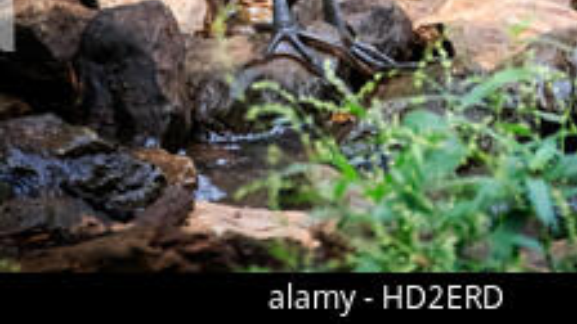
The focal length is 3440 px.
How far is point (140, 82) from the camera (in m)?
6.66
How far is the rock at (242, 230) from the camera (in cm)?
568.4
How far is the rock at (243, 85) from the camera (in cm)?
698.8
